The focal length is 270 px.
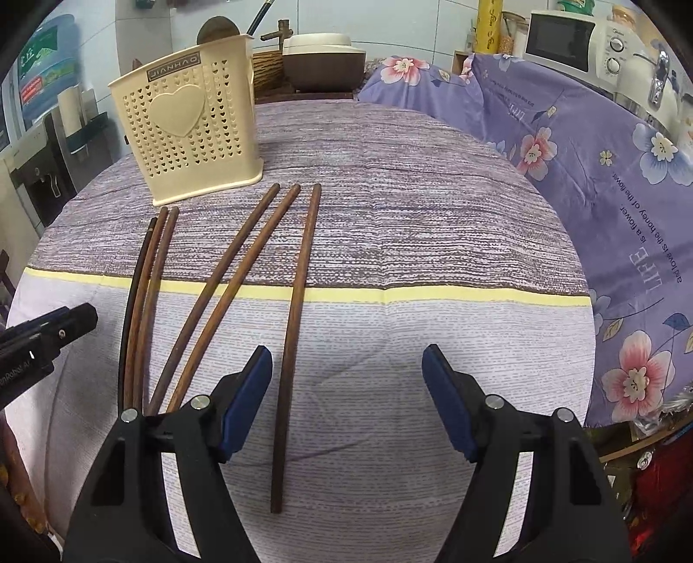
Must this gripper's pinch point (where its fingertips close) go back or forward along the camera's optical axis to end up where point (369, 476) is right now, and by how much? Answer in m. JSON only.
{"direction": "back", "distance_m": 0.035}

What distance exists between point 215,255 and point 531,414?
0.211 metres

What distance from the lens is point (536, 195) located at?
0.264 metres

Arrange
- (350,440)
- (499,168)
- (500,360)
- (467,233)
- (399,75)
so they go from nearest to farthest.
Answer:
(350,440), (500,360), (467,233), (499,168), (399,75)

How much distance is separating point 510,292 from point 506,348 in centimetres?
4.6

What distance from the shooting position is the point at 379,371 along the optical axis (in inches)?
5.11

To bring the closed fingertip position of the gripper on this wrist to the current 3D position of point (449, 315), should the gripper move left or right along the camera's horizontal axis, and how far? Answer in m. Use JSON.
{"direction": "right", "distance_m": 0.060}

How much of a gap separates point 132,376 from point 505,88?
105.0 cm

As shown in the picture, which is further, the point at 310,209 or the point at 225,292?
the point at 310,209

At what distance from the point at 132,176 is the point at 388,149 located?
39.6 cm

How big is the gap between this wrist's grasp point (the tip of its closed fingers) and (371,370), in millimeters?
15

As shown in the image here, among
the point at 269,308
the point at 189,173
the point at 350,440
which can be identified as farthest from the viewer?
the point at 189,173

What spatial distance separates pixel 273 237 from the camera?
197 millimetres

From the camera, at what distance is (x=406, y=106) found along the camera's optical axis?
2.002 feet

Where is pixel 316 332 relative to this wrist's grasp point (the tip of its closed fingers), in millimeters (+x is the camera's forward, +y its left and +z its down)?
(16, 18, -7)

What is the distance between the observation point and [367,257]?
184 millimetres

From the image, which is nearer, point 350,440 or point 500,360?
point 350,440

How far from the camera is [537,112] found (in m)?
0.467

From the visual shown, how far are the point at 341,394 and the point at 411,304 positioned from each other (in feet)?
0.223

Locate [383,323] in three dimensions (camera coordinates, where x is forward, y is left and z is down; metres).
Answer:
(0.149, -0.021, 0.025)

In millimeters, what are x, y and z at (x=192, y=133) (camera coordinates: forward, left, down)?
(191, 144, -137)

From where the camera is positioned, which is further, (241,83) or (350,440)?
(241,83)

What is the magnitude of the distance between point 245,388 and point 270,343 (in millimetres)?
56

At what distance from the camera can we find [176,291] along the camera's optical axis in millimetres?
162

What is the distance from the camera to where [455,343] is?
13.8cm

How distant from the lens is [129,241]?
19.8cm

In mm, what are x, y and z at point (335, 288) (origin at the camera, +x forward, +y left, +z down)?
(166, 7, 6)
